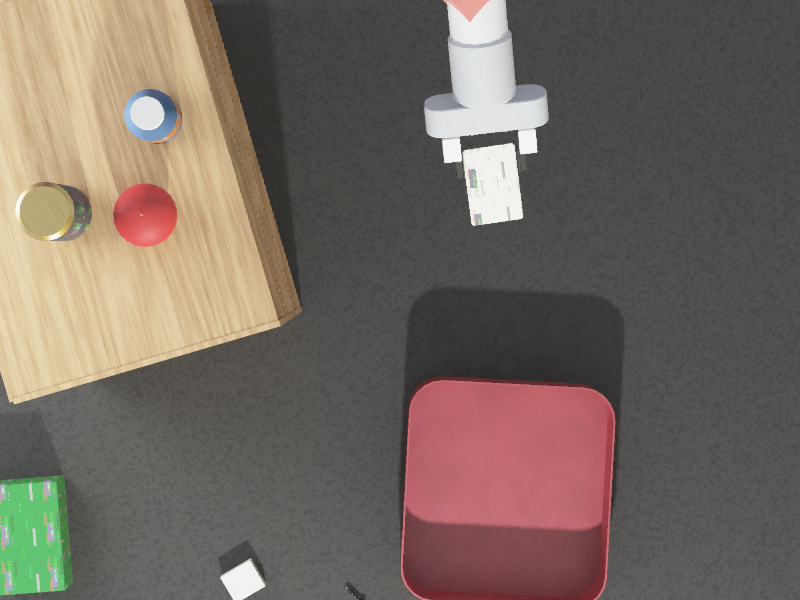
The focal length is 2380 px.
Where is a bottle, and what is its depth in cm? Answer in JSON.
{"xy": [153, 116], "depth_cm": 217.7}
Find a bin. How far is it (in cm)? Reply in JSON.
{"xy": [507, 490], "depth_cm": 281.2}
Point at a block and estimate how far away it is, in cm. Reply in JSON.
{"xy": [243, 580], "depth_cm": 279.6}
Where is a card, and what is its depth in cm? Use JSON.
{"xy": [492, 184], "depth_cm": 246.2}
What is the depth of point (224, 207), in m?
2.278
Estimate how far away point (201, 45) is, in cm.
244.9
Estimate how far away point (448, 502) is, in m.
2.813
